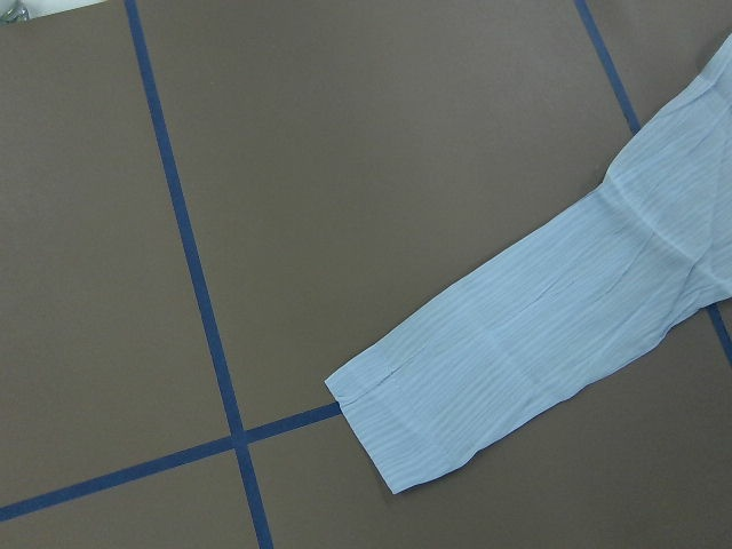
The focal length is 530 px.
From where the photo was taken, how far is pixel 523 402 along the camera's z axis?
0.413m

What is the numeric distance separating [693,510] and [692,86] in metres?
0.363

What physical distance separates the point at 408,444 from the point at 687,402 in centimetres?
22.6

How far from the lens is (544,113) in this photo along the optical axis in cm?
46.8

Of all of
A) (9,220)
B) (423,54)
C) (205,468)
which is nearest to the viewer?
(205,468)

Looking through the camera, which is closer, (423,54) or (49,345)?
(49,345)

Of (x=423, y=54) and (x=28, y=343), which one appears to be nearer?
(x=28, y=343)

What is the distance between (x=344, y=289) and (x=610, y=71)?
31.3 cm

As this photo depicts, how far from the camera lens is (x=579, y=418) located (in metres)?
0.414

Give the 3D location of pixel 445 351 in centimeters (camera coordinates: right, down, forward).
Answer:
(6.2, 5.8, 41.8)

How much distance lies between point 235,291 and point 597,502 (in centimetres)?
32.2

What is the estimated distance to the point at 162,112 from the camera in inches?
17.68

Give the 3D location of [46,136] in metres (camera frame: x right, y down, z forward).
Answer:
(-0.265, -0.117, 0.439)

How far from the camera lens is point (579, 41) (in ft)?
1.592

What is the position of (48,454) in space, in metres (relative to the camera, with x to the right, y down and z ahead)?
(-0.233, 0.130, 0.388)

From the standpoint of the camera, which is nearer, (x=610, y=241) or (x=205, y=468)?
(x=205, y=468)

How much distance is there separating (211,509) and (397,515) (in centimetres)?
13.6

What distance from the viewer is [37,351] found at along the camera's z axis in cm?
40.3

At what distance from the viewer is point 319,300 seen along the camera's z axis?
0.423 m

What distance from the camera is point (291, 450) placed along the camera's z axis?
0.398 metres

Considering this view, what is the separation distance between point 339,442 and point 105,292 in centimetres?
21.5

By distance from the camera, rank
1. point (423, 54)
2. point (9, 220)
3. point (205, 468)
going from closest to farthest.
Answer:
point (205, 468) < point (9, 220) < point (423, 54)

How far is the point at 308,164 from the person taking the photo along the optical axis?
44.6 cm
